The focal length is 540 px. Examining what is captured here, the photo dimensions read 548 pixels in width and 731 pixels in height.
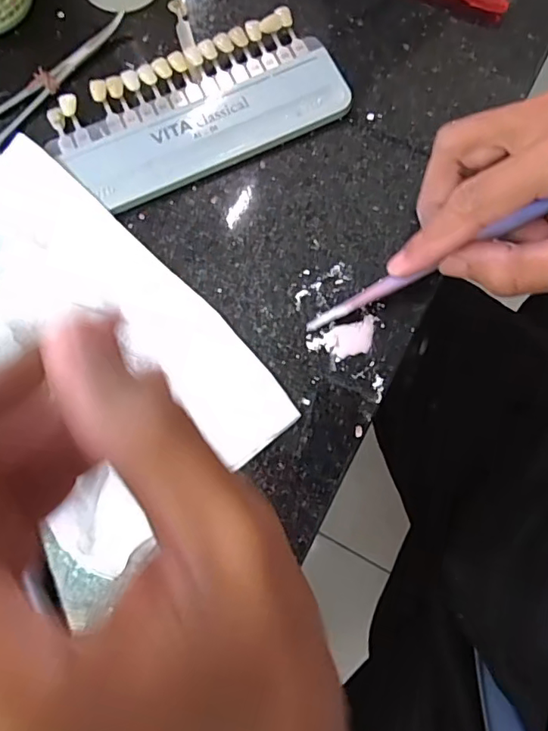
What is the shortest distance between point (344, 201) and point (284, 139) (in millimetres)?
44

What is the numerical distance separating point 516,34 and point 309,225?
15.4cm

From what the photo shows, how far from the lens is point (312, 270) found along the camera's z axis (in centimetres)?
24.7

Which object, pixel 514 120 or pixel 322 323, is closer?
pixel 514 120

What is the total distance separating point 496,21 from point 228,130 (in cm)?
15.6

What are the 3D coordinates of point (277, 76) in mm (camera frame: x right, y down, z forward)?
(2, -147, 262)

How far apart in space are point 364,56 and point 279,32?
46mm

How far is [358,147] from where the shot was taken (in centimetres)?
25.8

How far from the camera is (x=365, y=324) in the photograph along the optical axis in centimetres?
23.9

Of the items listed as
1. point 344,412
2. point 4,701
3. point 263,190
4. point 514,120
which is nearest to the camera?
point 4,701

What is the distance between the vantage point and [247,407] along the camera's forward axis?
0.237 metres

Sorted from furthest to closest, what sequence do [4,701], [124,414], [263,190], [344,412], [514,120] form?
[263,190] > [344,412] > [514,120] > [124,414] > [4,701]

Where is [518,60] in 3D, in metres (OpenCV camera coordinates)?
(0.127, -0.159, 0.259)

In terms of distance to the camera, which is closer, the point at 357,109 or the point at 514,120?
the point at 514,120

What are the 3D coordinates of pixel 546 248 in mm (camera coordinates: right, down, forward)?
(106, -46, 199)

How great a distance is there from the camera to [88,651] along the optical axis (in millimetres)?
87

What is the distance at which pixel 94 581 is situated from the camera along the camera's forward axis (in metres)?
0.099

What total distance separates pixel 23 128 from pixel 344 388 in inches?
8.20

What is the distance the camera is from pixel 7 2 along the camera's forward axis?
26.8cm

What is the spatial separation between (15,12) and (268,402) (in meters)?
0.241

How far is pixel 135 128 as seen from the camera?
264mm

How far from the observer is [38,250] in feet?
0.854

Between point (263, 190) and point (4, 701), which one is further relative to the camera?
point (263, 190)
